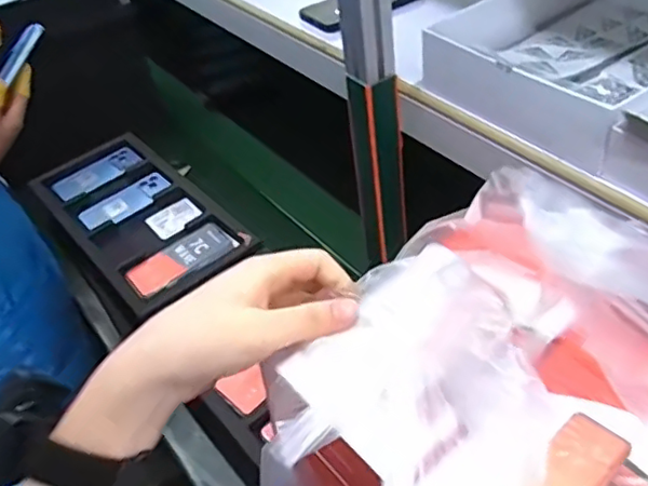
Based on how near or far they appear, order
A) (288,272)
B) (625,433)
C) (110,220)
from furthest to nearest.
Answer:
(110,220) → (288,272) → (625,433)

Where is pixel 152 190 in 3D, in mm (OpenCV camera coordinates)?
(-319, -98, 1203)

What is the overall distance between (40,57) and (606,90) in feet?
3.96

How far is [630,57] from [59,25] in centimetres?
111.8

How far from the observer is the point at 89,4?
131.2 cm

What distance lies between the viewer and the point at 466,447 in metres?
0.28

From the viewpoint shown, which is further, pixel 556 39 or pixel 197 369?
pixel 556 39

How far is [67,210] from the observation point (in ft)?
3.88

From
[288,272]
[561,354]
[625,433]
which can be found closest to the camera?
[625,433]

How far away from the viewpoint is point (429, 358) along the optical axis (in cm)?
28.0

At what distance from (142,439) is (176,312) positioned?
6.6 centimetres

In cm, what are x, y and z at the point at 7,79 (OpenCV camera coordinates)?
(-41.9, -21.7, 86.5)

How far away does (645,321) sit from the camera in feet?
0.84

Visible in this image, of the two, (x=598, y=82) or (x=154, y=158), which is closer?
(x=598, y=82)

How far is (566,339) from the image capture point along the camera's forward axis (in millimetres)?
317

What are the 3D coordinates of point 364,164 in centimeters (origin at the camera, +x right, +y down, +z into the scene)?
(5.0, -9.6, 77.5)

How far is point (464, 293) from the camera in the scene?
0.889 ft

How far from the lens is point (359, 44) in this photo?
67.0cm

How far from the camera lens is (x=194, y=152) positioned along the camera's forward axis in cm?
160.7

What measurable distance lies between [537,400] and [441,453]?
5.4 cm

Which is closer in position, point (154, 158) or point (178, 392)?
point (178, 392)

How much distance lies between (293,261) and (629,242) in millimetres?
183

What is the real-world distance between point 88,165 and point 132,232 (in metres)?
0.27
